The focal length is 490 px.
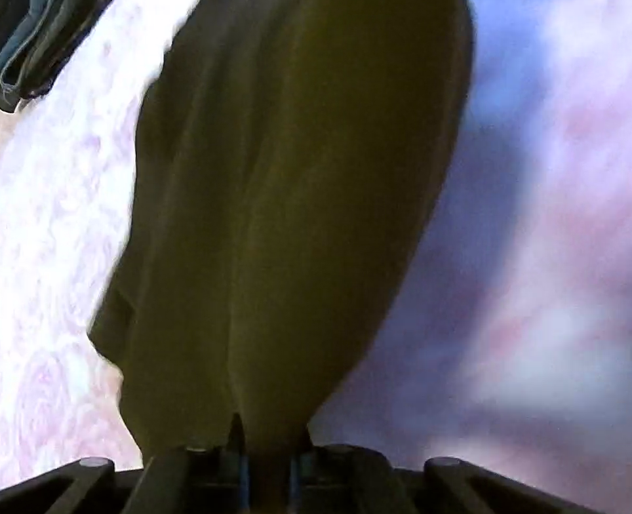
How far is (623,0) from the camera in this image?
0.184 metres

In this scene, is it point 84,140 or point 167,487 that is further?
point 84,140

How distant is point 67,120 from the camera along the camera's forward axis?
1.893 feet

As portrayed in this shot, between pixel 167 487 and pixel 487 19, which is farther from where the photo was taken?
pixel 487 19

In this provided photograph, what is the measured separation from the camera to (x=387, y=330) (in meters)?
0.225

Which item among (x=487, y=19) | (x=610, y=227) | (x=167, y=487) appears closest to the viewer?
(x=167, y=487)

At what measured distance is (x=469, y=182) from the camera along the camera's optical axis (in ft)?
0.717

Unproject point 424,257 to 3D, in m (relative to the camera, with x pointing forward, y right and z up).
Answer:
(0.223, 0.050, 0.001)

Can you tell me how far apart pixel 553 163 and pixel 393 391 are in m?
0.125

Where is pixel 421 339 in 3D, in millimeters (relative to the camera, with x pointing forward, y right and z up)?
(214, 48, -36)

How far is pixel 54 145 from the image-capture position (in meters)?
0.583

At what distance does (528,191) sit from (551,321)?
0.057m

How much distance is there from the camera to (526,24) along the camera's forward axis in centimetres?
21.5

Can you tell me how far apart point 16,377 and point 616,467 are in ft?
1.916

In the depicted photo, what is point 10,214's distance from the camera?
25.49 inches

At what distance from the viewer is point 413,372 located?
211mm

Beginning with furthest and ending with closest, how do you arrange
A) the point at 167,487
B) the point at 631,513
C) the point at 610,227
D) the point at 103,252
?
1. the point at 103,252
2. the point at 610,227
3. the point at 631,513
4. the point at 167,487

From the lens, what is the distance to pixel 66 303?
0.439m

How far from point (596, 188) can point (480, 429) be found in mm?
112

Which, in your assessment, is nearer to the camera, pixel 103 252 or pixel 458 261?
pixel 458 261

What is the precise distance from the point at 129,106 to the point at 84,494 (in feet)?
1.507

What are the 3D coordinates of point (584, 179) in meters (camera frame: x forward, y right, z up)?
(0.185, 0.114, 0.036)

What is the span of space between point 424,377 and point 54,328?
39.5 cm
